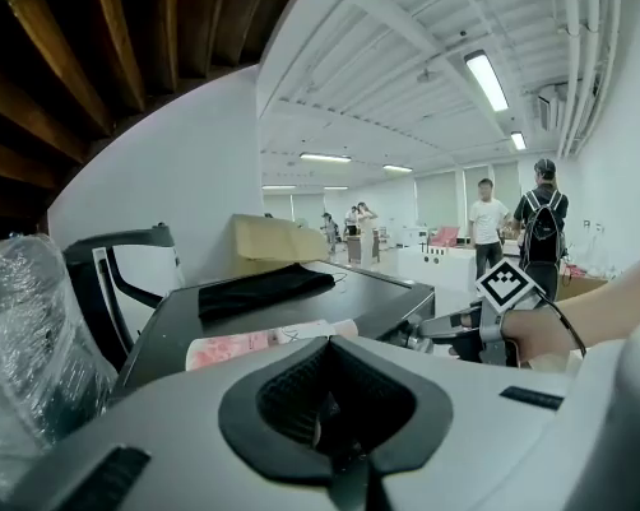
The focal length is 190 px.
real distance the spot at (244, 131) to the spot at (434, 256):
3.36 m
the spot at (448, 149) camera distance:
3.71 m
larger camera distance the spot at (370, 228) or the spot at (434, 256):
The spot at (370, 228)
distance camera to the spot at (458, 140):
3.12 m
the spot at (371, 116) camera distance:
2.51 m
